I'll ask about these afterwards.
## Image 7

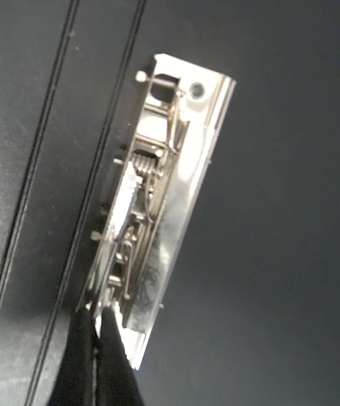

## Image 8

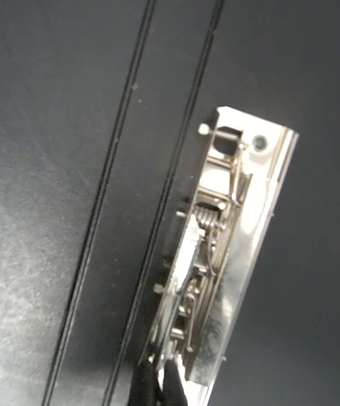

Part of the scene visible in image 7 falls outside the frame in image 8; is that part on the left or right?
right
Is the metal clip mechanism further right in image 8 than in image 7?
yes
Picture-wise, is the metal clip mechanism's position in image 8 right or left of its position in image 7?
right
